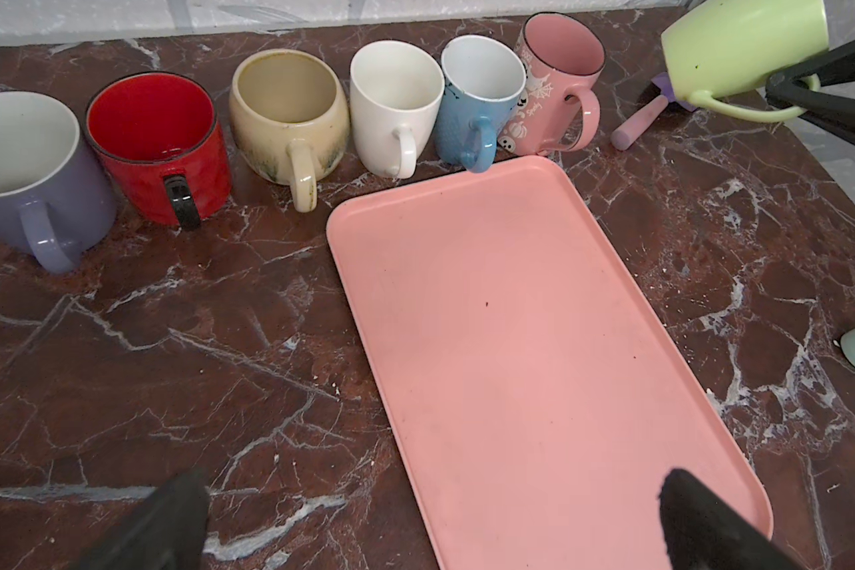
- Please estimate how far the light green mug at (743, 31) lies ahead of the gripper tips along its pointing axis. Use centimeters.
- Estimated 31.0 centimeters.
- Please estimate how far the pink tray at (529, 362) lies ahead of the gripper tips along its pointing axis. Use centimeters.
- Estimated 24.5 centimeters.
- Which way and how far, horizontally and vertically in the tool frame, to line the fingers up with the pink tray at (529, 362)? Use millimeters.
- Shift 82 millimeters to the right and 176 millimeters down.
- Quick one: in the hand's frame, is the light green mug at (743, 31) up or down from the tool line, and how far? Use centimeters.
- Move 6.9 centimeters up.
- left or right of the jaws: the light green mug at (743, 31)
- I'm going with right.
